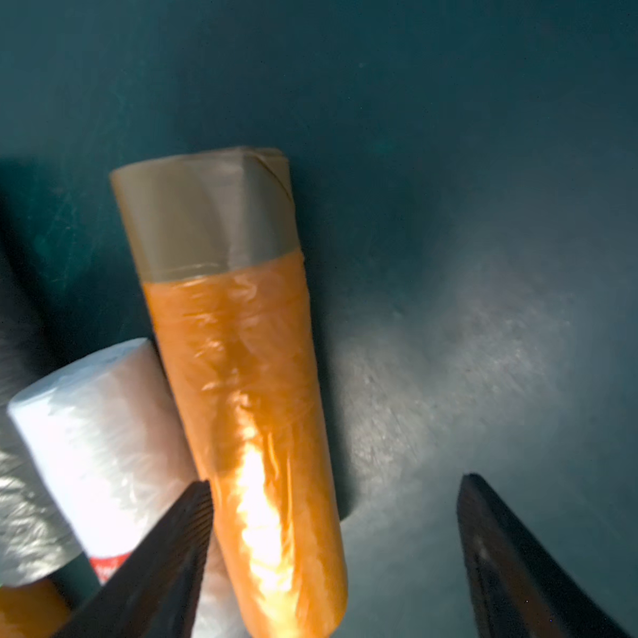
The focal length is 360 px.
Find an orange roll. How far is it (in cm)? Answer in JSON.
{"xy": [208, 207], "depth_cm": 8.4}
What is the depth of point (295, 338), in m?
0.10
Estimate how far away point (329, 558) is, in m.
0.12
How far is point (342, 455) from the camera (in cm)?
14.4
